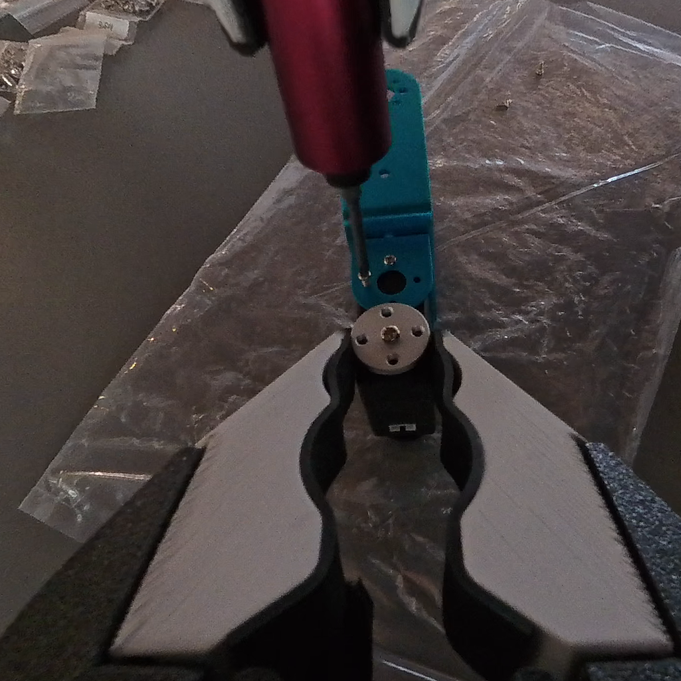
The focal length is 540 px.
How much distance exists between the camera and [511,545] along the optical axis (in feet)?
0.233

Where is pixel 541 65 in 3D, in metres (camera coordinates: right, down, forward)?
(0.097, -0.128, 0.256)

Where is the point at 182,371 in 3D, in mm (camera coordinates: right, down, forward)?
(-56, 13, 204)

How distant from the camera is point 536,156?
0.753 feet

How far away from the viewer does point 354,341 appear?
0.136m

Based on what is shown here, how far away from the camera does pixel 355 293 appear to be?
0.497 feet

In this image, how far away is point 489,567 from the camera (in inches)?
2.68

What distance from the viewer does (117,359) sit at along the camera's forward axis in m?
0.212

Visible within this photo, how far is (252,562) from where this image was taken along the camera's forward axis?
7.3cm

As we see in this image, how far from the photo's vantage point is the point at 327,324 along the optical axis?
20.3 centimetres

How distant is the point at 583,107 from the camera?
0.240 metres

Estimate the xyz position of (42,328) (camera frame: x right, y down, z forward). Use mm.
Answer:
(-113, -2, 225)
